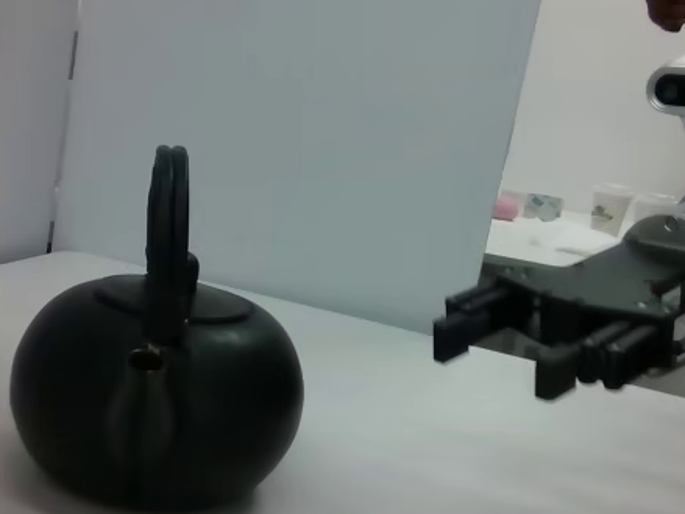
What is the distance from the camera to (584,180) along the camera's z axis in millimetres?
2287

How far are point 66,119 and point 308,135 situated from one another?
0.224 m

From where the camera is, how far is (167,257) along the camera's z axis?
386 millimetres

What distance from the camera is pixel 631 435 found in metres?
0.645

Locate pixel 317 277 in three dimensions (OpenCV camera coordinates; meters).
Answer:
(-0.022, 0.018, 0.846)

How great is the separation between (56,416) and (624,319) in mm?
237

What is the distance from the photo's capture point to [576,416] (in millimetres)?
663

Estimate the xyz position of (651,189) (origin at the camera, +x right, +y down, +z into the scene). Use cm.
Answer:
(71.3, -15.5, 225.6)

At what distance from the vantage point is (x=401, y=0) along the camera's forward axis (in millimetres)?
793

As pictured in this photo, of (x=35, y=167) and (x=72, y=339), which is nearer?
(x=72, y=339)

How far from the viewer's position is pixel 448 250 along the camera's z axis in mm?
821

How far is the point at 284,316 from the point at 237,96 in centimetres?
20.0

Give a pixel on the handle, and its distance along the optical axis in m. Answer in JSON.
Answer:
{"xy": [170, 228], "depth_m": 0.387}

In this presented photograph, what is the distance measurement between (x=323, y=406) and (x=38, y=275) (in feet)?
1.032

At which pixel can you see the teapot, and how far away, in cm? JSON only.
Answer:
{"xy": [159, 397], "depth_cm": 36.1}

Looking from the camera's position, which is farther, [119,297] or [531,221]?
[531,221]

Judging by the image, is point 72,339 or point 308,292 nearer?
point 72,339

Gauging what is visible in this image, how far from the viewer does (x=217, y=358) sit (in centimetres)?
39.5

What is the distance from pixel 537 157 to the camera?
2316mm
